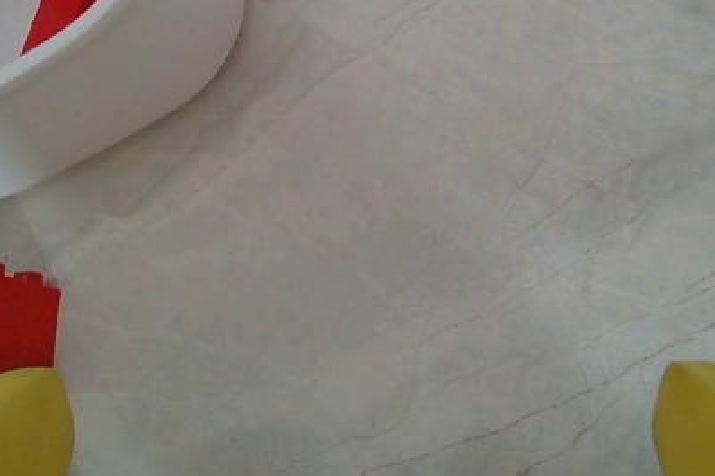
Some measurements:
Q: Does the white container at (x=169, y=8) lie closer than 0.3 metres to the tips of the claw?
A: Yes
